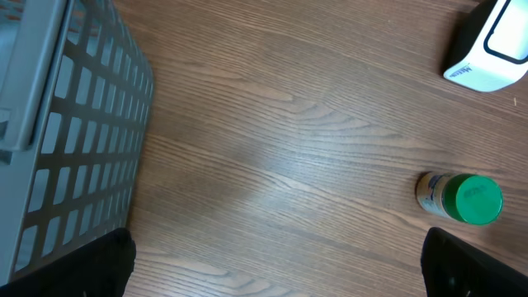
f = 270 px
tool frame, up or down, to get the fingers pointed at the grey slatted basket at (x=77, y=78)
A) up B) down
A
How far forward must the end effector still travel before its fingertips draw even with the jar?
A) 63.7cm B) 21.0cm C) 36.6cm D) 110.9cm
B
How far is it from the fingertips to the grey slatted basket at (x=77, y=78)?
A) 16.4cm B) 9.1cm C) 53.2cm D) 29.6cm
A
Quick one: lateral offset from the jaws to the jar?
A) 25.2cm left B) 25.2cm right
B
